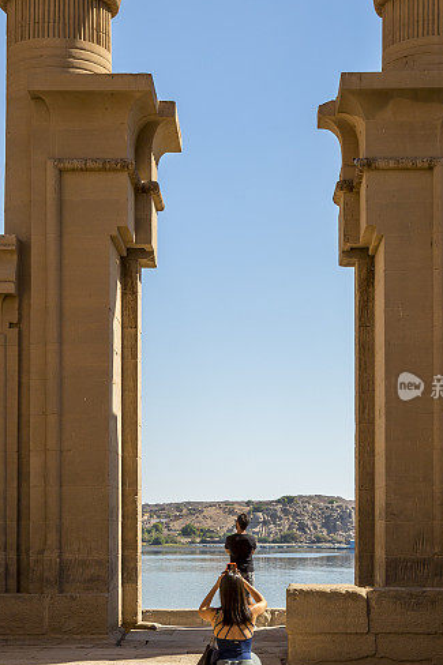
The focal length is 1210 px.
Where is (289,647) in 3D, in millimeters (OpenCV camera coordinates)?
(691, 3203, 12108)

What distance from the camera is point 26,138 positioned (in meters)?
16.0

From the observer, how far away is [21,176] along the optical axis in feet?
52.2

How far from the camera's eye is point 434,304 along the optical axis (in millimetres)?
15060

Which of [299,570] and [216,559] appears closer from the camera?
[299,570]

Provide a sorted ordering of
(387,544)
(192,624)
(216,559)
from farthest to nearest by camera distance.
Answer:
(216,559), (192,624), (387,544)

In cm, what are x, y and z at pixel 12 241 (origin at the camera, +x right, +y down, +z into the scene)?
(-263, -114, 1537)

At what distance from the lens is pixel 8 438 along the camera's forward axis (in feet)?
49.8

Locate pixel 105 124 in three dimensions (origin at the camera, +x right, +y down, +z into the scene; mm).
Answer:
(-1481, -2657, 15615)

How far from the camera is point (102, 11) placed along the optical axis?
1673 centimetres

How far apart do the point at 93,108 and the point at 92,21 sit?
1634mm

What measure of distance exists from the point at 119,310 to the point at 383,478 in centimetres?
429

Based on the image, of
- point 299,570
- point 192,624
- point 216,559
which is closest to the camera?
point 192,624

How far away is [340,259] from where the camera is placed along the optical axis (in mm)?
17028

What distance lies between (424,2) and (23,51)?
5.40 m

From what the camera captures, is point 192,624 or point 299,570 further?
point 299,570

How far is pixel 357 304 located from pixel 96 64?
4.82m

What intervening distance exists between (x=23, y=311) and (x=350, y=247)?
4481 millimetres

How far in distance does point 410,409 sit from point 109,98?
548cm

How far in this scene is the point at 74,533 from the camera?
14911 mm

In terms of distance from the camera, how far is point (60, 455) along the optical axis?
49.3 ft

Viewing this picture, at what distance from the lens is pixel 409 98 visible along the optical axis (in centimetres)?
1546

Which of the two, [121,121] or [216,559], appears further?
[216,559]
